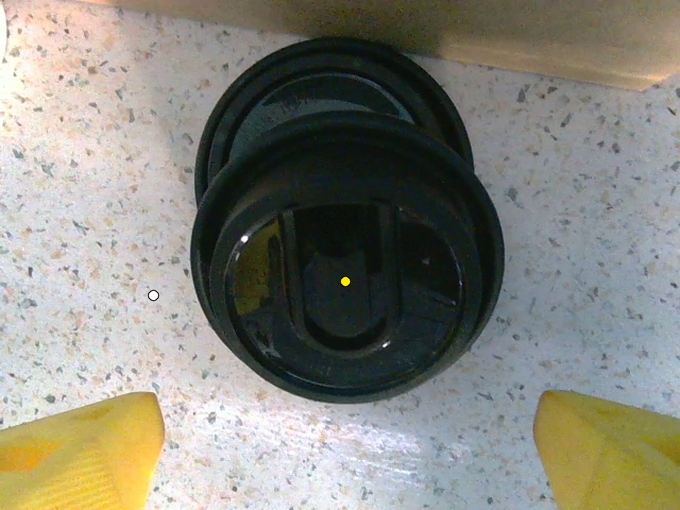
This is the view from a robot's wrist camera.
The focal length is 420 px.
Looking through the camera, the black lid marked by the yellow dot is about 10.5 cm away.
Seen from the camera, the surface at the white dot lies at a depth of 14.8 cm.
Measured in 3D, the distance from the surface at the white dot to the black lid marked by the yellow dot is 8.1 cm.
